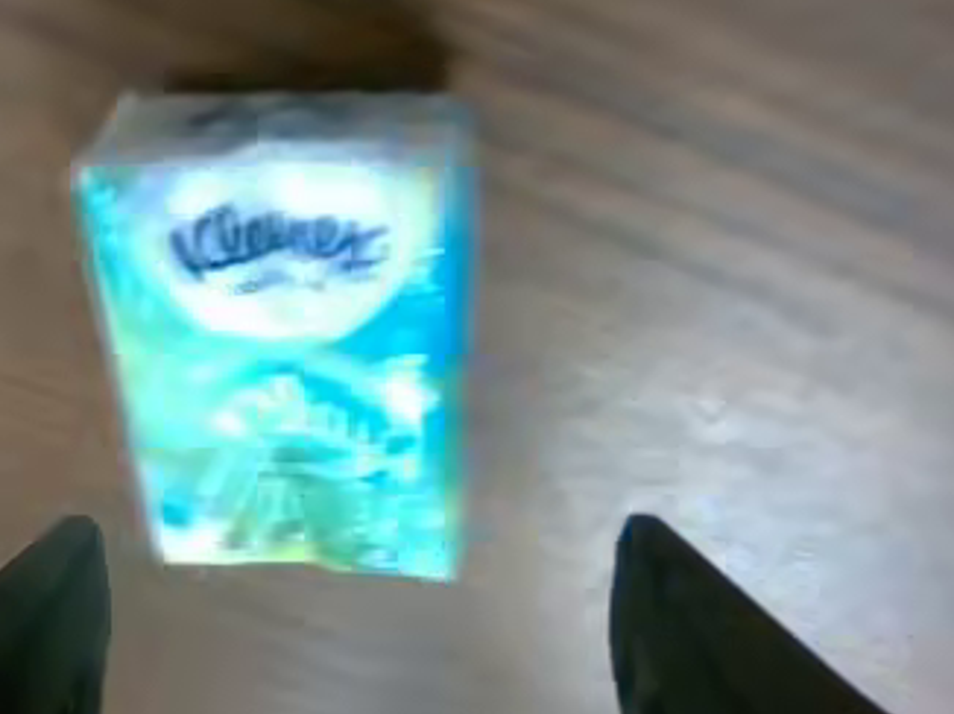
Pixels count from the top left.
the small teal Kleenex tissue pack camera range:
13.8 cm
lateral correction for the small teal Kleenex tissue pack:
left by 0.9 cm
